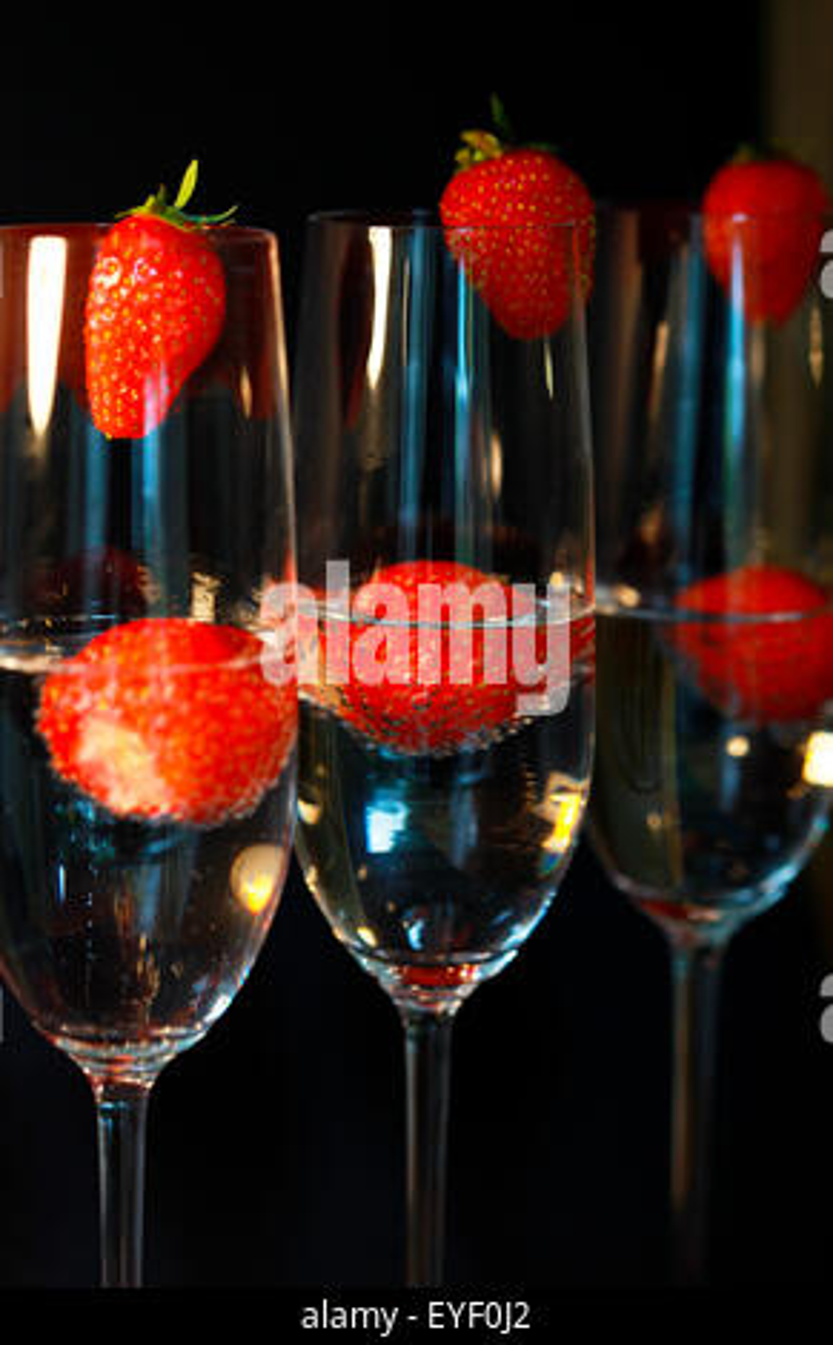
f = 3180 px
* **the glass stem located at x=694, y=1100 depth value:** 0.725 m
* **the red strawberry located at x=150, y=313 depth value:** 0.525 m
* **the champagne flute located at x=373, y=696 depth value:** 0.571 m
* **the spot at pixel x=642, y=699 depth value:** 0.655 m
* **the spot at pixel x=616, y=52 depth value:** 0.756 m
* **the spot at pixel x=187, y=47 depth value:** 0.696 m
